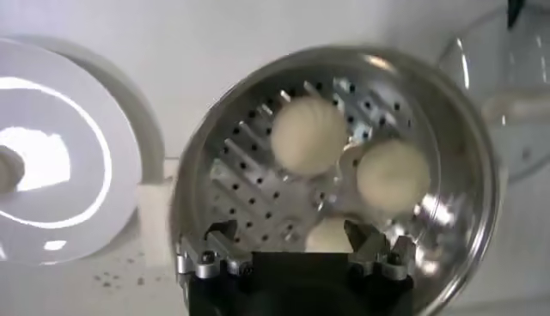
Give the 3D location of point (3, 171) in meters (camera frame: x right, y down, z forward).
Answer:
(-0.403, 0.018, 0.410)

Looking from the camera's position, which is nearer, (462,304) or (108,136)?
(108,136)

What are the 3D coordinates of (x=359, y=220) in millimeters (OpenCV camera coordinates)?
(97, 72, 334)

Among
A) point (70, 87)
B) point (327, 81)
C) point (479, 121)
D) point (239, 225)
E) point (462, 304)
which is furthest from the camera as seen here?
point (462, 304)

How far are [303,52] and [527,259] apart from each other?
2.164ft

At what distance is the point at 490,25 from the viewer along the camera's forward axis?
17.38 inches

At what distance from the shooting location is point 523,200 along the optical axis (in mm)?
526

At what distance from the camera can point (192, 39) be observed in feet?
1.304

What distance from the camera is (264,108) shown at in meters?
0.294

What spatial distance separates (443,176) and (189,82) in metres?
0.357

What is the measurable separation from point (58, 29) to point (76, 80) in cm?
7.2

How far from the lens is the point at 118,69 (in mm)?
396

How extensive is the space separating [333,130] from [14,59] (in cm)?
42.3

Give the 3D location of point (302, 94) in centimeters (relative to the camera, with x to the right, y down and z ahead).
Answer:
(2.6, -6.8, 29.4)

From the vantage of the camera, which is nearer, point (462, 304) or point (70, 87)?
point (70, 87)

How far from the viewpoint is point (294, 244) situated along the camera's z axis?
33.5 cm

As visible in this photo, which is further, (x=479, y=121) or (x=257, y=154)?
(x=257, y=154)

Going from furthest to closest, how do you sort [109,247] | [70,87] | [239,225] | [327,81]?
1. [109,247]
2. [70,87]
3. [239,225]
4. [327,81]

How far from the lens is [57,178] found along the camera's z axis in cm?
42.1

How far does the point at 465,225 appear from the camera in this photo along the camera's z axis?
292 millimetres

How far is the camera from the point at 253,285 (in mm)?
137

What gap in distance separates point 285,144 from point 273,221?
0.106 m
